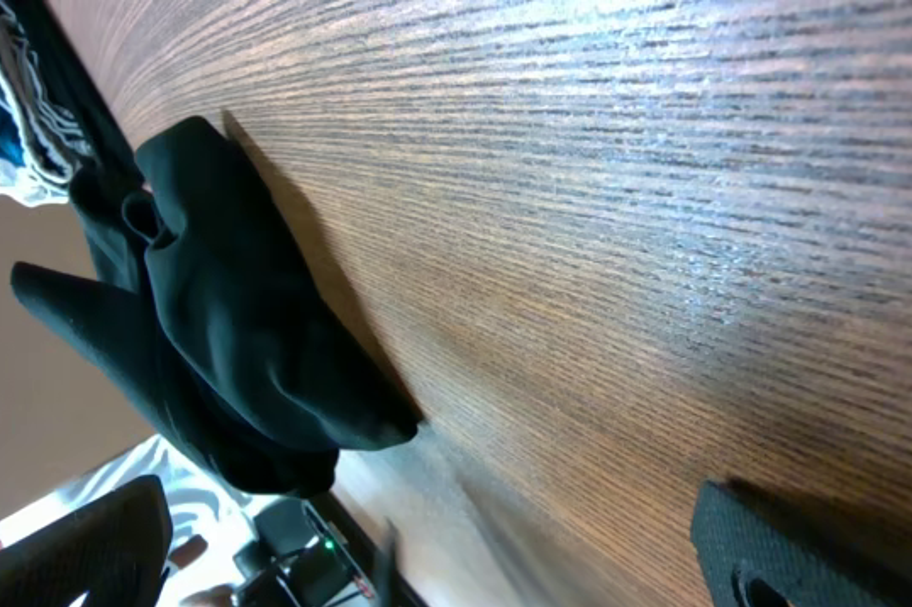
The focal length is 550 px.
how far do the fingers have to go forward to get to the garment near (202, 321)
The garment near (202, 321): 0.109 m.
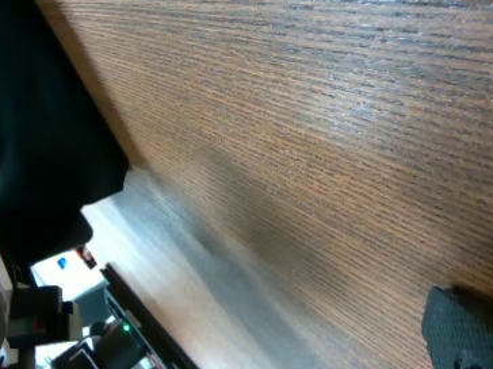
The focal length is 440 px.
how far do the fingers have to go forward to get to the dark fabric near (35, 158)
The dark fabric near (35, 158): 0.143 m.
